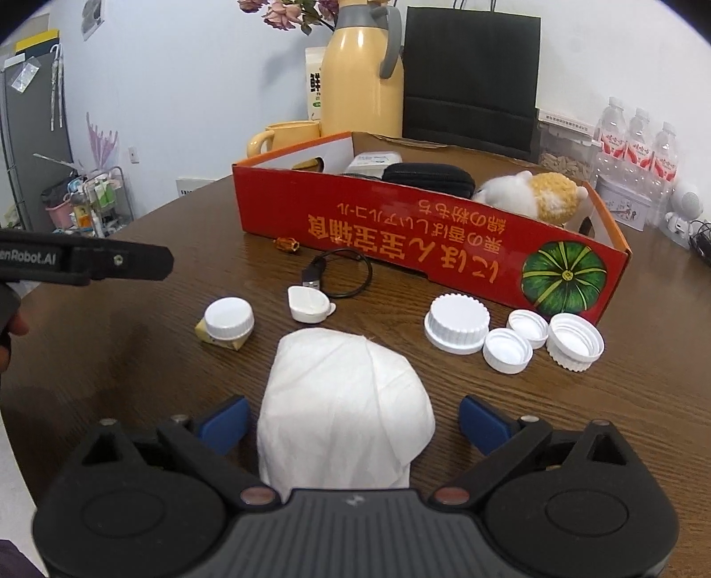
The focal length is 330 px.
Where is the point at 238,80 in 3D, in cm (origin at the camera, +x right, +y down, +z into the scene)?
(-35.3, -71.5, 74.7)

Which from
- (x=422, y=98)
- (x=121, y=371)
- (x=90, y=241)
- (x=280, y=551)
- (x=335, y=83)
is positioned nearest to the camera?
(x=280, y=551)

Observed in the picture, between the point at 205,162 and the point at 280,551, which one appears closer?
the point at 280,551

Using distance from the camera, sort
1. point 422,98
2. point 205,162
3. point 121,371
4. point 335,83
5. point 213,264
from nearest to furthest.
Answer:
point 121,371, point 213,264, point 335,83, point 422,98, point 205,162

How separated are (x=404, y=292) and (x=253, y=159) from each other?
19.9 cm

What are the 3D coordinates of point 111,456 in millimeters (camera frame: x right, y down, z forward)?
(-68, 38, 67)

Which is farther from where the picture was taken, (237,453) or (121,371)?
(121,371)

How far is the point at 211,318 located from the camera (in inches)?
7.02

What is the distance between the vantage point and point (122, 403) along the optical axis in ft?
0.507

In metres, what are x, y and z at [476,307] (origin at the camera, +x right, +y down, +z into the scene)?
(0.074, -0.008, 0.196)

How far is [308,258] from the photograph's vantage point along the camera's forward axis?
0.880 feet

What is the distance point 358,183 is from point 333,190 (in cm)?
2.2

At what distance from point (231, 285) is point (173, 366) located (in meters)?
0.085

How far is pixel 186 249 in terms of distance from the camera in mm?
293

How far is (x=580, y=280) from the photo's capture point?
0.179 m

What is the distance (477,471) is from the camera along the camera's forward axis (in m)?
0.064

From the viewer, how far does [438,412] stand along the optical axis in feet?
0.518

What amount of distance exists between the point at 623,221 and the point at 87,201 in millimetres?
2017

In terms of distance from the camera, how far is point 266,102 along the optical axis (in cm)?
76.2

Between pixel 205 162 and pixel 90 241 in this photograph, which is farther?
pixel 205 162

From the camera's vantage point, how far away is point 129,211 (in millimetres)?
1409

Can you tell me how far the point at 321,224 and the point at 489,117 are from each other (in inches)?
17.03

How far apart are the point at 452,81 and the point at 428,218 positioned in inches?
17.85
